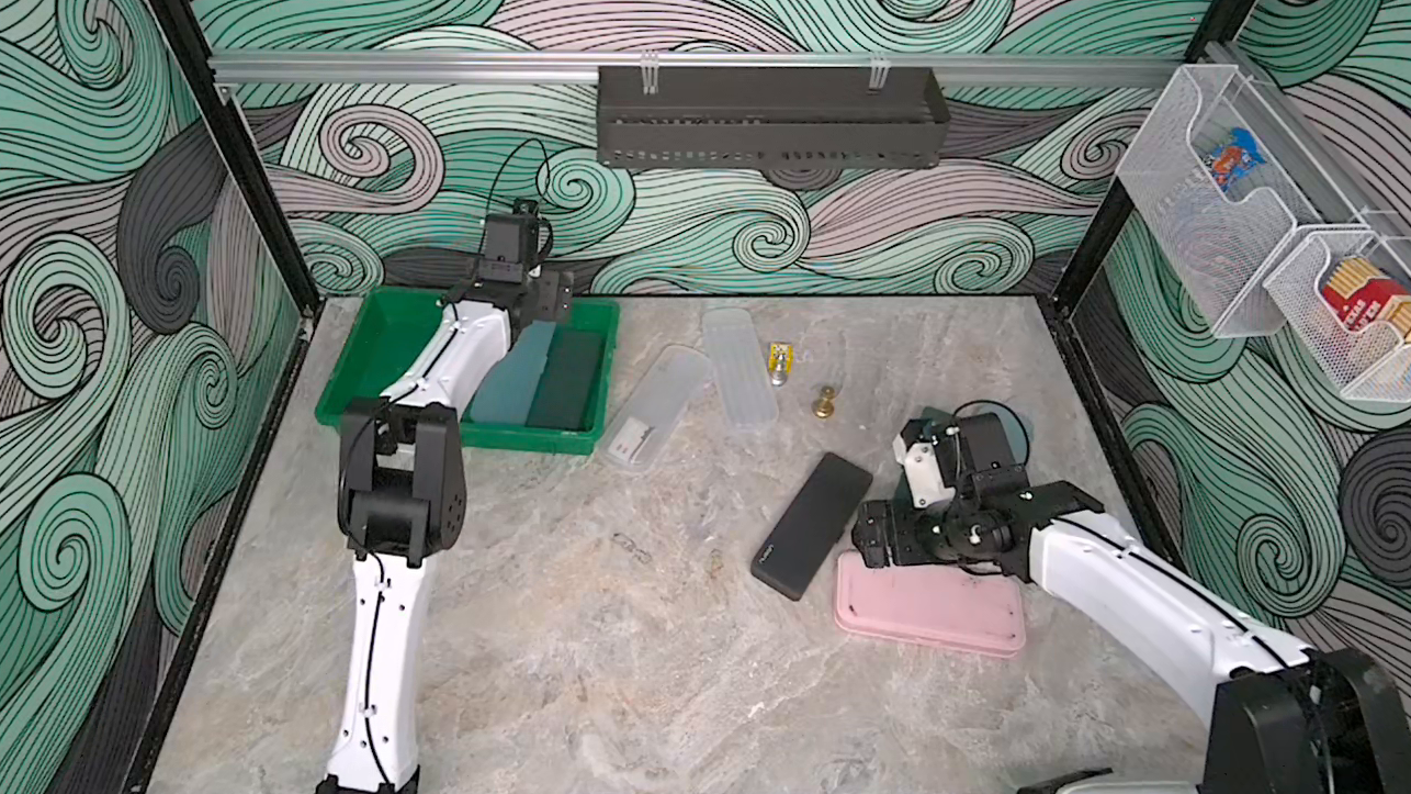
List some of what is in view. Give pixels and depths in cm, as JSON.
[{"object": "black pencil case", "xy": [803, 540], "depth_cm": 95.6}, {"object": "frosted clear pencil case", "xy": [665, 392], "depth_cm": 111.9}, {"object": "upright clear pencil case", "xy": [751, 398], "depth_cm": 110.7}, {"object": "yellow small bottle", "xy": [779, 357], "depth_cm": 110.1}]
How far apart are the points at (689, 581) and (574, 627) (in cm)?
14.4
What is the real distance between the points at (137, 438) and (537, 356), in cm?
47.7
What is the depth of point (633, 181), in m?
1.130
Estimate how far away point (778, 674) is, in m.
0.870
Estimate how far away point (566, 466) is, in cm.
104.3
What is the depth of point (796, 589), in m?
0.911
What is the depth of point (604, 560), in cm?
95.8
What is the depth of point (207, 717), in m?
0.842
